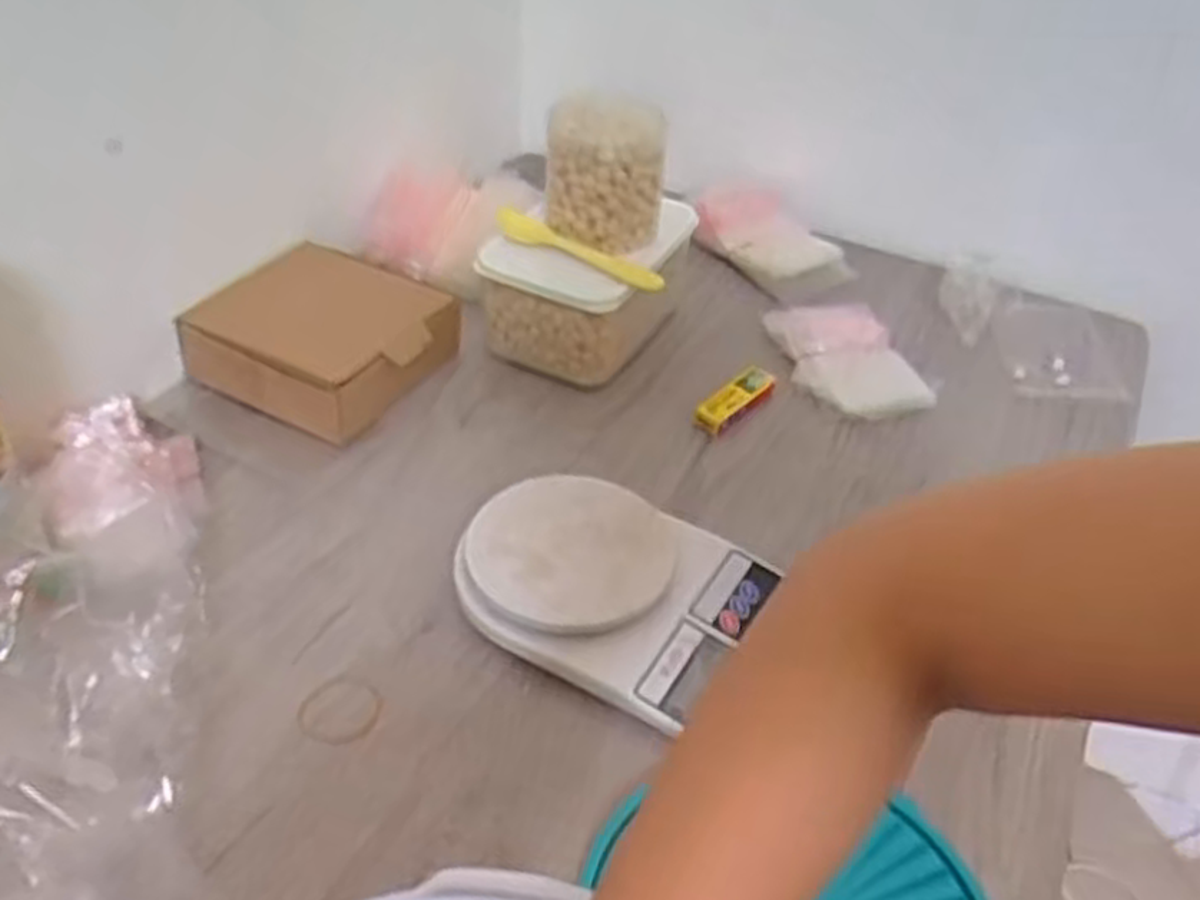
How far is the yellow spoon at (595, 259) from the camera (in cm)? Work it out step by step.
Opposite edges: (497, 218), (664, 286)
Real span parallel to the image plane ≈ 14.4 cm
Span in the image = √((664 - 497)² + (286 - 218)²) = 180 px
Focal length ≈ 1040 px
Distance from the camera = focal length · real span / span in the image = 1040 · 14.4 / 180 = 83.2 cm
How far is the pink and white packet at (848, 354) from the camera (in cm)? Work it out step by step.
Opposite edges: (764, 315), (935, 404)
Real span parallel to the image plane ≈ 16.5 cm
Span in the image = √((935 - 764)² + (404 - 315)²) = 193 px
Distance from the camera = focal length · real span / span in the image = 1040 · 16.5 / 193 = 88.9 cm
